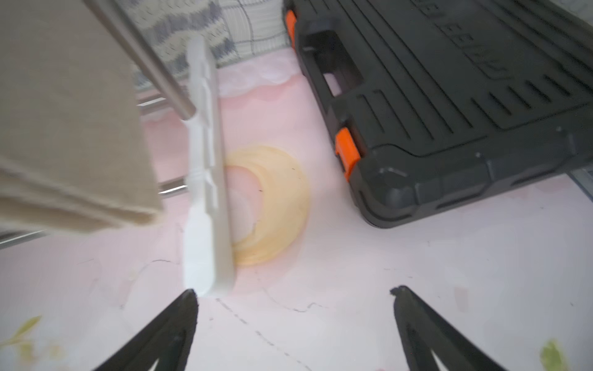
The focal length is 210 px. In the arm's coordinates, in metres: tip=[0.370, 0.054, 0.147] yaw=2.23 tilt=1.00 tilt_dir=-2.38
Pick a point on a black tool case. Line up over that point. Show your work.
Black tool case: at (462, 106)
Spot straight below the gripper: (314, 306)
Error right in the picture ≈ 0.148 m
Error up in the picture ≈ 0.152 m
Picture right, in the arm's axes = (cos(yaw), sin(yaw)) = (cos(2.23), sin(2.23)) = (-0.612, 0.790)
Picture up, in the arm's axes = (-sin(yaw), cos(yaw)) = (-0.790, -0.612)
Move = error right × picture right + error up × picture up = 0.148 × (-0.612, 0.790) + 0.152 × (-0.790, -0.612) = (-0.211, 0.024) m
Target = tip + move = (0.370, 0.054) + (-0.211, 0.024) = (0.159, 0.078) m
Length of the move = √((-0.211)² + 0.024²) = 0.212 m
Already lined up (within 0.02 m)? 0.212 ≥ 0.02, so no
